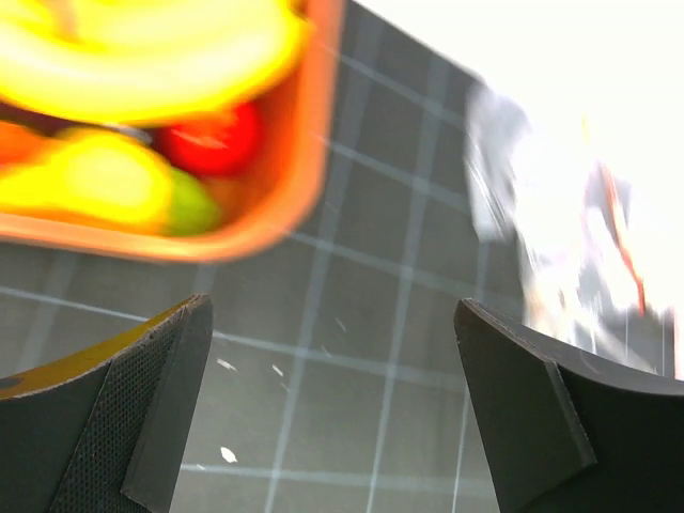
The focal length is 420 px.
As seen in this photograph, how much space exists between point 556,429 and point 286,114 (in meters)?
0.238

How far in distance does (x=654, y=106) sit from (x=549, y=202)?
0.783 feet

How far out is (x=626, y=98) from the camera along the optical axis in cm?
60.3

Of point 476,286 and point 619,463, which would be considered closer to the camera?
point 619,463

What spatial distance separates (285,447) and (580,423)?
13.71 inches

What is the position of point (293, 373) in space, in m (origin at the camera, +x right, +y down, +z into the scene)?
(-0.046, 0.107, 0.391)

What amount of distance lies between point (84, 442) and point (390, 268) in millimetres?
395

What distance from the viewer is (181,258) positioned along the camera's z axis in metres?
0.202

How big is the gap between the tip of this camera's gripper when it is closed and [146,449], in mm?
72

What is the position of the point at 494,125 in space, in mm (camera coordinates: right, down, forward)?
(198, -175, 548)

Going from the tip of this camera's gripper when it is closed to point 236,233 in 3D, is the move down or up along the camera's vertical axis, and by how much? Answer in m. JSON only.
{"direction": "up", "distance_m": 0.031}

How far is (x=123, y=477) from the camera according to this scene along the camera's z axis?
0.288 feet

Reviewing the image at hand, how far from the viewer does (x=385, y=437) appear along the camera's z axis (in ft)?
1.395

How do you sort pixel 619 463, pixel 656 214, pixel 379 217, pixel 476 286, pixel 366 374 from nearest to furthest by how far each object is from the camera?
pixel 619 463, pixel 366 374, pixel 379 217, pixel 476 286, pixel 656 214

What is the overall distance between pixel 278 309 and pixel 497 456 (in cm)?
29.8

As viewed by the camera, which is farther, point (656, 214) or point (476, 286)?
point (656, 214)

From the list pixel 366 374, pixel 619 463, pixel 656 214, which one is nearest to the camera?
pixel 619 463

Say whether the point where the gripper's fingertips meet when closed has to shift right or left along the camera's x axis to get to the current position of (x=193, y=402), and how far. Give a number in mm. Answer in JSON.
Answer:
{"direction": "left", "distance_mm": 43}

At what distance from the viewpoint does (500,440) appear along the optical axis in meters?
0.110

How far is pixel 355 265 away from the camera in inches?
17.21

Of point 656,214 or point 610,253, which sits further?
point 656,214

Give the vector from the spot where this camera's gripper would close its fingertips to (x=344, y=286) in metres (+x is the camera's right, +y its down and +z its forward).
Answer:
(0.005, 0.010, 0.279)

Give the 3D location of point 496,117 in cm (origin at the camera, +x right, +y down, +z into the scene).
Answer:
(20.3, -18.7, 55.1)

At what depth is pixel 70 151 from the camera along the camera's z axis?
0.211 metres

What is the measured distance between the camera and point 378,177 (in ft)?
1.531

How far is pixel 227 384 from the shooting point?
362 mm

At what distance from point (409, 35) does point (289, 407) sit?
457 millimetres
